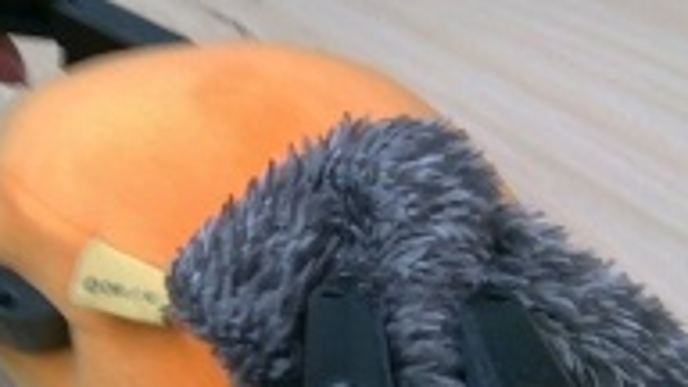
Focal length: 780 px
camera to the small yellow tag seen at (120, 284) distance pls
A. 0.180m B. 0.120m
B.
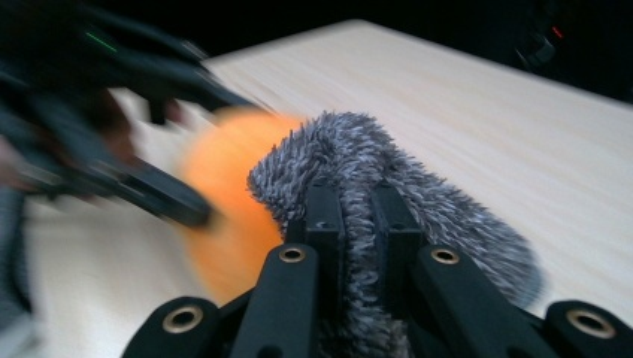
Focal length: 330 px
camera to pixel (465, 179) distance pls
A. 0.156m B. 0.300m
B.
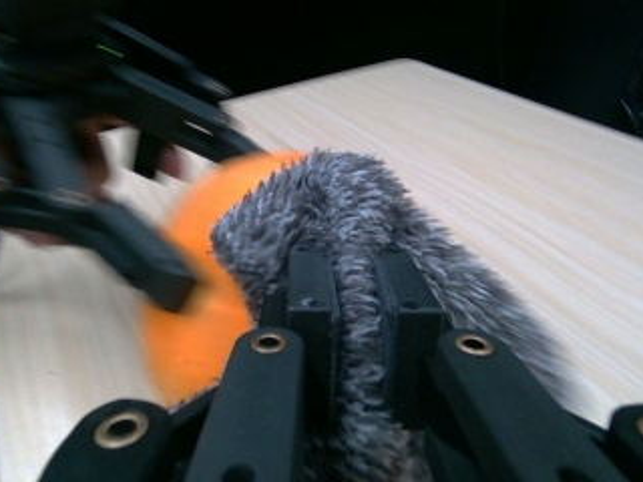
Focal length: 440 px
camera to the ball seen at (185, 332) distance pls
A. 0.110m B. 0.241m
A.
